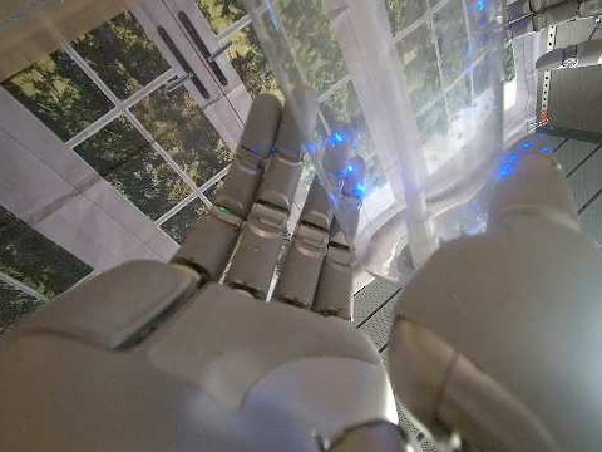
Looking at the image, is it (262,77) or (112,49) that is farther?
(262,77)

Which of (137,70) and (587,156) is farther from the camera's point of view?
(587,156)

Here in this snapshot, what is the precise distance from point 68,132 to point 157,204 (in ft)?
0.608

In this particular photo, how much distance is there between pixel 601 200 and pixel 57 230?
2.314 m

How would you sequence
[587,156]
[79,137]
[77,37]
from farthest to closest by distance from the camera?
[587,156] → [79,137] → [77,37]

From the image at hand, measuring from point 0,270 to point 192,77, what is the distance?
0.522 metres

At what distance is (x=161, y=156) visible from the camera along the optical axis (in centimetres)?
64.2

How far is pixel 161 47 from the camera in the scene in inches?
22.40

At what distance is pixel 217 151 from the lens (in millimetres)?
677

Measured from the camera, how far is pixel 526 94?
2.999 ft

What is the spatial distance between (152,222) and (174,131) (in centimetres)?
20.3

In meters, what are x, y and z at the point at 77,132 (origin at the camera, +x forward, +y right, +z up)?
(0.581, -0.412, 0.160)

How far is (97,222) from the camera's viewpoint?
653mm

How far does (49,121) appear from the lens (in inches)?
22.10

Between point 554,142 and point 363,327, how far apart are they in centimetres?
181.6

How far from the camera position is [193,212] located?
0.717m

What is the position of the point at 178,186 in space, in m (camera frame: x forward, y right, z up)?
(0.679, -0.272, 0.082)

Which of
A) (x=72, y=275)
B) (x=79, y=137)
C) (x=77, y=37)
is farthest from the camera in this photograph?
(x=72, y=275)

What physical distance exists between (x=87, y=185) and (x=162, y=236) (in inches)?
6.62

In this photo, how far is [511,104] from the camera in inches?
35.94

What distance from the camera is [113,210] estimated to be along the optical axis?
65.5 centimetres

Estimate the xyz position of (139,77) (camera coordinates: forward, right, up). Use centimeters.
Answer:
(57.7, -29.8, 25.8)

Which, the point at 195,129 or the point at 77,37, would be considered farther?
the point at 195,129
